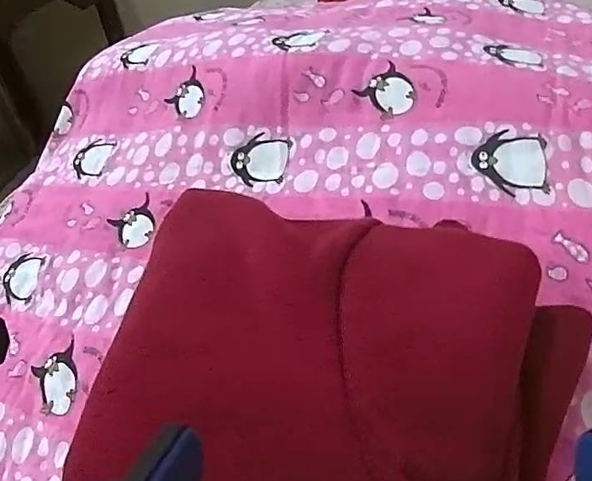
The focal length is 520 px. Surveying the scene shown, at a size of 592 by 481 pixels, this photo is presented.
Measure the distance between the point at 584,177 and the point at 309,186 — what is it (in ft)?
0.617

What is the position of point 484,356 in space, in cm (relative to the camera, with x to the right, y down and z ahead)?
(6.5, 4.0, 16.7)

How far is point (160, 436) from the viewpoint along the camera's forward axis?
10.5cm

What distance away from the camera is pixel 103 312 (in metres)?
0.340

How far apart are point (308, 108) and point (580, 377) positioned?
0.287 m

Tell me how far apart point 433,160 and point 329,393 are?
209 mm

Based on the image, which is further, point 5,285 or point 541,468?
point 5,285

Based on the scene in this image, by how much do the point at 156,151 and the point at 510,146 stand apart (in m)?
0.297

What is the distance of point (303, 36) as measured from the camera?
0.452m

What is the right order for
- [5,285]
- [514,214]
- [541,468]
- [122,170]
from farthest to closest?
[122,170] > [5,285] > [514,214] > [541,468]

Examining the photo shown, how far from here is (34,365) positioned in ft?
1.050

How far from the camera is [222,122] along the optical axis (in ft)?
1.408

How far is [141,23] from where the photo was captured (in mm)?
1709

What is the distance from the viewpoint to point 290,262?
0.226m

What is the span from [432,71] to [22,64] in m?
2.314

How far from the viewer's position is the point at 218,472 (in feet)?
0.521

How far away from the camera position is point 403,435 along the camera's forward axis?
0.505ft

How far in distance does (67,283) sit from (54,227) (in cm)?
8.2

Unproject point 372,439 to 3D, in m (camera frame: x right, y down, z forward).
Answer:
(0.023, 0.064, 0.155)

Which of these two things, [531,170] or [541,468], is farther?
[531,170]

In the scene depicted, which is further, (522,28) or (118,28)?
(118,28)

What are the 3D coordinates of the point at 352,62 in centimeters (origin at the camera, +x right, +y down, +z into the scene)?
(4.3, -14.7, 40.7)

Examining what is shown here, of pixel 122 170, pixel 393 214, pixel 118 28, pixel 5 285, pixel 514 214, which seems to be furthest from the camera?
pixel 118 28
